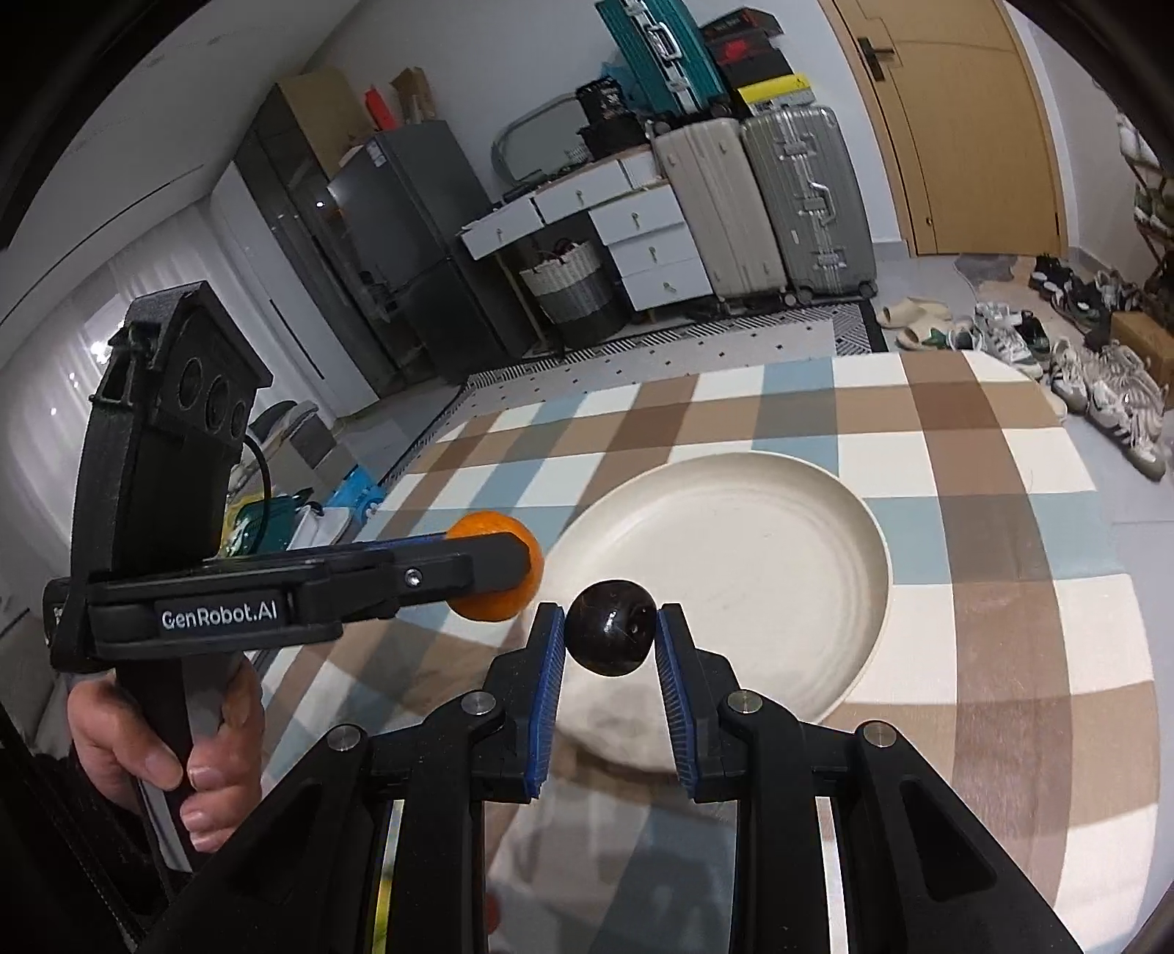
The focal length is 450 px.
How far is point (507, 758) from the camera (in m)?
0.062
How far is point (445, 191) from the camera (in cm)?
164.3
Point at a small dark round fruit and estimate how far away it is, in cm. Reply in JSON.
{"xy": [610, 637], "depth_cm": 10.6}
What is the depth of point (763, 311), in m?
1.492
